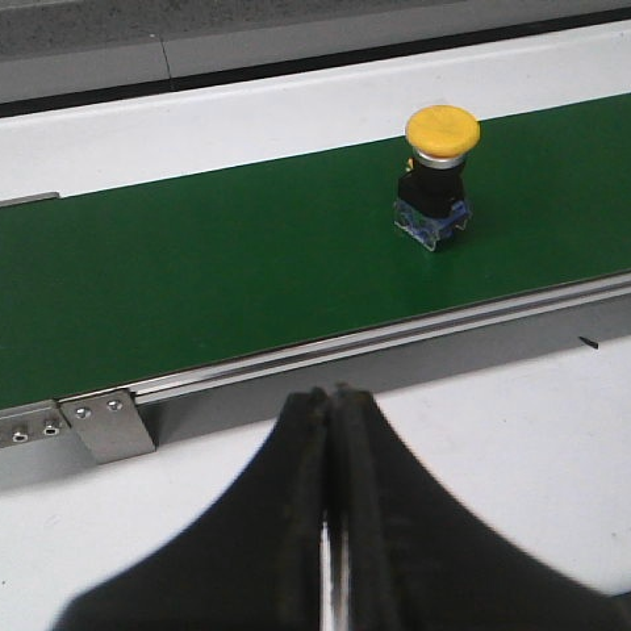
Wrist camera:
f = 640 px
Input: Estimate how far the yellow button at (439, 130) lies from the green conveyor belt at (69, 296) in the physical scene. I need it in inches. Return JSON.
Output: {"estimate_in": 8.7}
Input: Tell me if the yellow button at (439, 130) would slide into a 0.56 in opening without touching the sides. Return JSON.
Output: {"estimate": false}
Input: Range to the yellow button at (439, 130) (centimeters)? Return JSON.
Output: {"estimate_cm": 32.0}
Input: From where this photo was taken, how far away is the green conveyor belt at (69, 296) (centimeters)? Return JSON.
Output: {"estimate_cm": 36.1}
